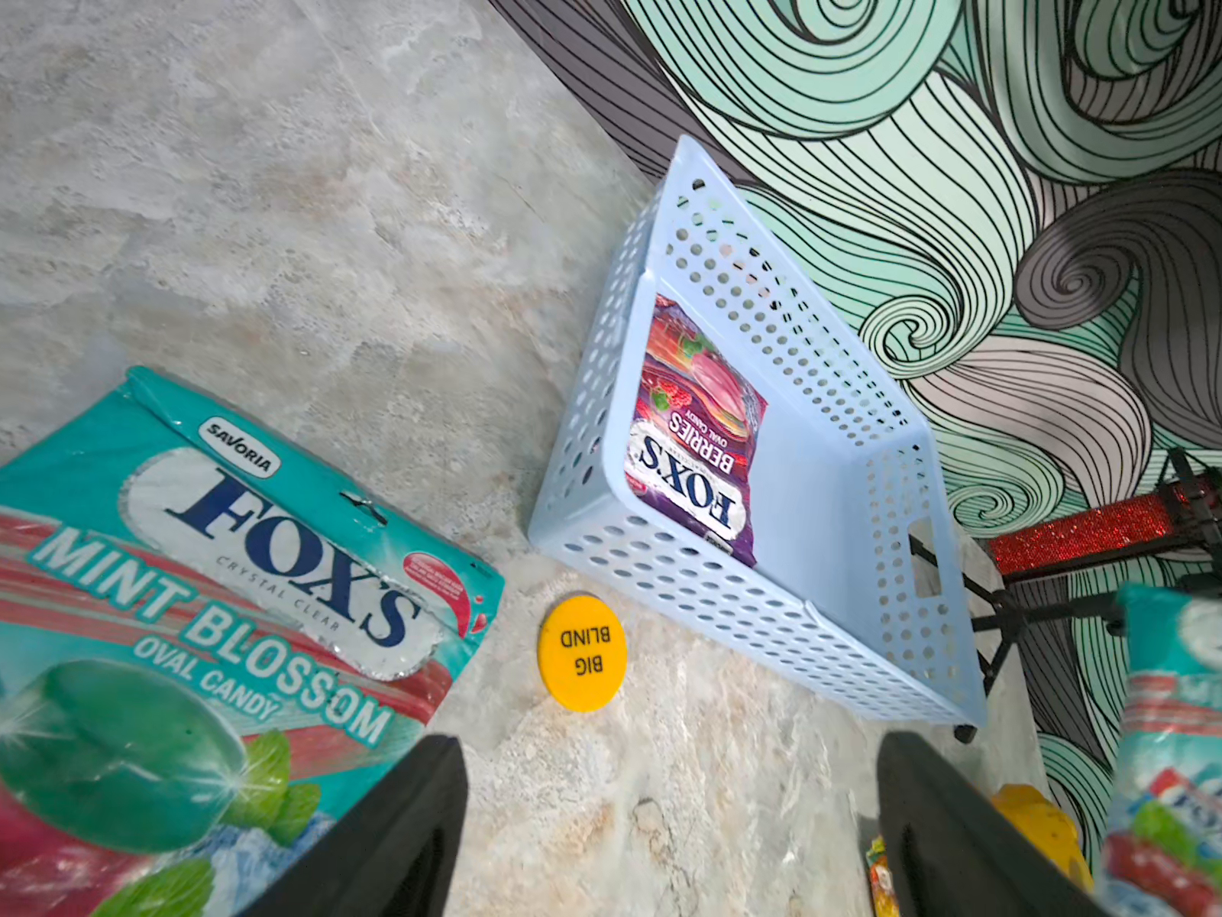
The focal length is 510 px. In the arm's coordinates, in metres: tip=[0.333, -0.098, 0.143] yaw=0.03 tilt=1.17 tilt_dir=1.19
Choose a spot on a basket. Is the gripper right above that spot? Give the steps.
Basket: at (874, 606)
Spot straight below the gripper: (404, 775)
Error right in the picture ~ 0.347 m
Error up in the picture ~ 0.121 m
Picture right, in the arm's axes = (cos(yaw), sin(yaw)) = (cos(0.03), sin(0.03)) = (1.000, 0.030)
Picture up, in the arm's axes = (-sin(yaw), cos(yaw)) = (-0.030, 1.000)
Move = error right * picture right + error up * picture up = 0.347 * (1.000, 0.030) + 0.121 * (-0.030, 1.000) = (0.343, 0.131) m
New position = tip + move = (0.333, -0.098) + (0.343, 0.131) = (0.676, 0.033) m
Distance to move = sqrt(0.343**2 + 0.131**2) = 0.367 m
Lined up (within 0.02 m)? 0.367 >= 0.02, so no
